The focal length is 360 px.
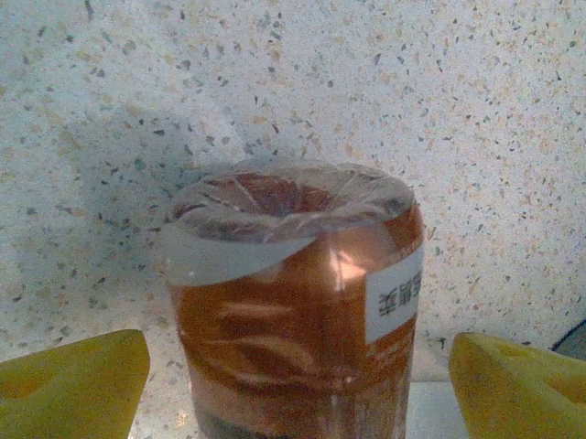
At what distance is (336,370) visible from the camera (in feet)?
0.231

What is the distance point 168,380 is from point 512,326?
169 millimetres

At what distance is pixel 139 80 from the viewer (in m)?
0.099

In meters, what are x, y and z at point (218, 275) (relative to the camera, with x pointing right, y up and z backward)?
(-0.014, -0.011, -0.068)

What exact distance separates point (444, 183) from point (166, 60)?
114 mm

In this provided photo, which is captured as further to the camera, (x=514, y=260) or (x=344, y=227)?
(x=514, y=260)

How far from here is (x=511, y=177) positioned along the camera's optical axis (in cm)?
16.4

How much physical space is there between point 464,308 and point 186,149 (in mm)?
143

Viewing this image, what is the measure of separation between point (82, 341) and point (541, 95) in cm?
20.1

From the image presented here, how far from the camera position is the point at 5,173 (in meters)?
0.091

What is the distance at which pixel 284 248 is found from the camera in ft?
0.213

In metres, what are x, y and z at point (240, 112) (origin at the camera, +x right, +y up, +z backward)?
(-0.016, 0.033, -0.111)

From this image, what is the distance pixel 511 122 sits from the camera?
0.158 metres

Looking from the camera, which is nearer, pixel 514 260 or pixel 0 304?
pixel 0 304

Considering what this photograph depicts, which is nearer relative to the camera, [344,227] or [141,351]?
[344,227]

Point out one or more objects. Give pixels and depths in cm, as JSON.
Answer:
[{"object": "orange-labelled bottle", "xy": [293, 312], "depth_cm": 6.6}]

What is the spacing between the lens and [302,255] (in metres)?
0.064

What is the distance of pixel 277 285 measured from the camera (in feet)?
0.214
